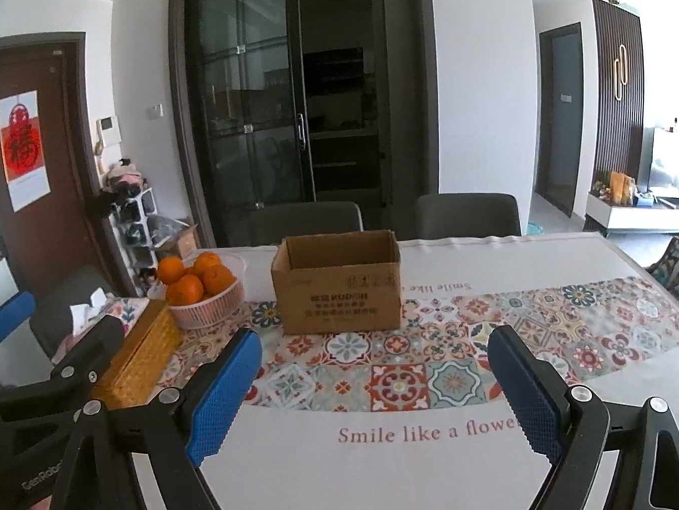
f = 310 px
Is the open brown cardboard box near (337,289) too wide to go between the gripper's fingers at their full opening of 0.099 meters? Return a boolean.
true
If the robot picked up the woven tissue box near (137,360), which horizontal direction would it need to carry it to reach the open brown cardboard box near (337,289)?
right
